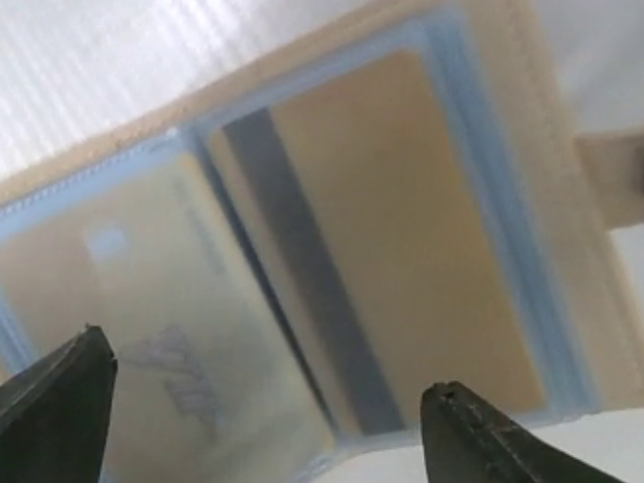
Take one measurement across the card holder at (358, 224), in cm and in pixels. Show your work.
True size ~ 10.1 cm
Opposite edges: (188, 96), (362, 450)
Apparent size = sqrt((362 - 188)**2 + (450 - 96)**2) = 394 px
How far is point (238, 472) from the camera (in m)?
0.201
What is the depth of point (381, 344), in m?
0.183
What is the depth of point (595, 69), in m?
0.215
